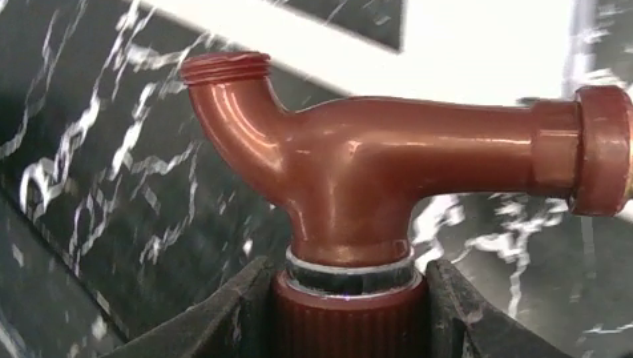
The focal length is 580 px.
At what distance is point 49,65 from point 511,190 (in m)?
0.333

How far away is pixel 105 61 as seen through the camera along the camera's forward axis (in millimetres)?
352

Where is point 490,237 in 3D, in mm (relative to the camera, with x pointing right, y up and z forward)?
(79, -27, 254)

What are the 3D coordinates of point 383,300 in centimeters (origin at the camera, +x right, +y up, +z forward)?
(1.4, -2.5, 11.8)

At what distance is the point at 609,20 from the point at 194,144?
216mm

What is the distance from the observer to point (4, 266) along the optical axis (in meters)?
0.395

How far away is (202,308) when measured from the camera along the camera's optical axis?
108mm

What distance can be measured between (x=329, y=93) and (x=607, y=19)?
0.131 meters

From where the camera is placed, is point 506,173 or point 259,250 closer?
point 506,173

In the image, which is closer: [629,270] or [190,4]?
[629,270]

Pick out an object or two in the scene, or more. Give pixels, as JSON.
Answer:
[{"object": "dark reddish-brown water faucet", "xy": [388, 156]}]

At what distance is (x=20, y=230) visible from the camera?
0.388 metres

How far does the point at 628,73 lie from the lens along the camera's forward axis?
0.228 m

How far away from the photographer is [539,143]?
10.9cm

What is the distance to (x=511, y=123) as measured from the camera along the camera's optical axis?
4.39 inches

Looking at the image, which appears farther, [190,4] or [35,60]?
[35,60]

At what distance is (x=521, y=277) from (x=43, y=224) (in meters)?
0.291

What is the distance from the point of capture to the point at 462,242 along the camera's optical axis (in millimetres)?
260
